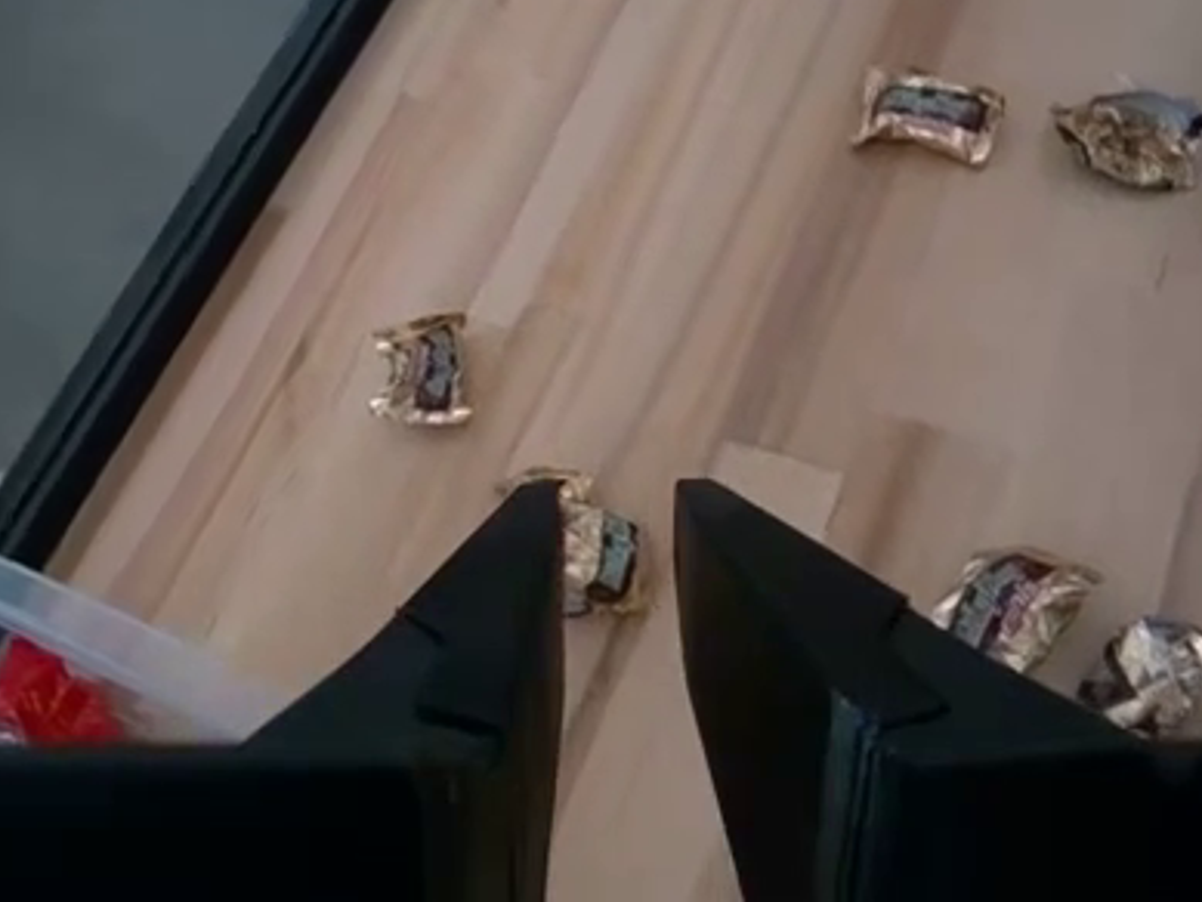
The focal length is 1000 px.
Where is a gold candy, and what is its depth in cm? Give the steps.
Position in the image: (928, 112)
Edges: (867, 104), (998, 128)
Span in pixels = √((998 - 867)² + (128 - 104)²) = 133 px
Real span ≈ 4.7 cm
Depth = focal length × real span / span in pixels = 1000 × 4.7 / 133 = 35.3 cm
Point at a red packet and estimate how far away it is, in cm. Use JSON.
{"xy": [50, 705], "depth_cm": 36.0}
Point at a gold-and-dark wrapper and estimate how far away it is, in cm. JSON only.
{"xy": [1163, 668], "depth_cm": 25.6}
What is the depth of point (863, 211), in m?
0.369
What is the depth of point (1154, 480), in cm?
29.4
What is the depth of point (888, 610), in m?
0.074
